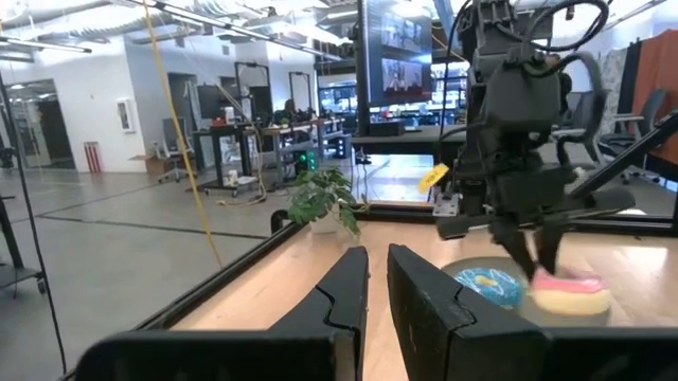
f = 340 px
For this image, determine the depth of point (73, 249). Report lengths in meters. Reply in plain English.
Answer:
Looking through the camera, point (73, 249) is about 2.8 meters away.
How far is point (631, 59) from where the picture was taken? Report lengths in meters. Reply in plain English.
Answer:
Relative to the camera, point (631, 59) sits at a depth of 3.3 meters.
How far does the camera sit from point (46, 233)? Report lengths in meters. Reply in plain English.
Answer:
The z-distance from the camera to point (46, 233) is 3.2 meters.
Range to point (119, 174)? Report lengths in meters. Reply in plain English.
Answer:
From where the picture was taken, point (119, 174) is about 5.2 meters away.
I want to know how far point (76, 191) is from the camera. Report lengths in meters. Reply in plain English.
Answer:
The distance between the lens and point (76, 191) is 4.4 meters.
